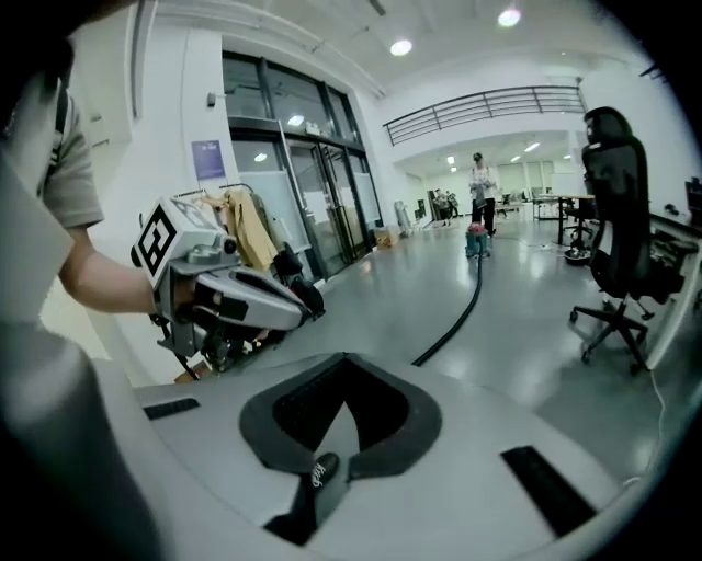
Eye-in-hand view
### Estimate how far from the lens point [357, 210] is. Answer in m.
I'd estimate 3.687 metres.

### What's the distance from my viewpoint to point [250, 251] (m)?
Its depth is about 1.250 metres.

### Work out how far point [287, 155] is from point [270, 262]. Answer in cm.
My estimate is 201.4 centimetres.

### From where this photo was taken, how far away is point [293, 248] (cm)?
It's about 244.4 centimetres away.

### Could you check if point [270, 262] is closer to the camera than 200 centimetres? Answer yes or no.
Yes.

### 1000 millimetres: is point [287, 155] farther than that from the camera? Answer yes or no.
Yes.

